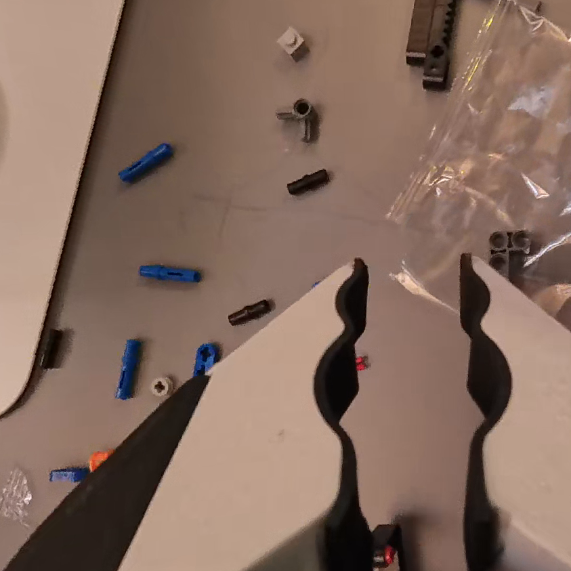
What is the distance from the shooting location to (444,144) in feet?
0.660

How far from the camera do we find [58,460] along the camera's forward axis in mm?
250

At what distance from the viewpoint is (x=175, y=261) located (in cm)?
24.0

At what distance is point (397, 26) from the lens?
0.214m

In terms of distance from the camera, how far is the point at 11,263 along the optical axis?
266 mm

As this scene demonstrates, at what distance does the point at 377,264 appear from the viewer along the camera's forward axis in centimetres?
20.6

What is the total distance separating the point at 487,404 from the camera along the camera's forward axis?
9.6 centimetres

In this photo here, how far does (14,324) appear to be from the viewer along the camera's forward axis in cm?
26.2

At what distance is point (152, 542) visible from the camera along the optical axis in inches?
2.78
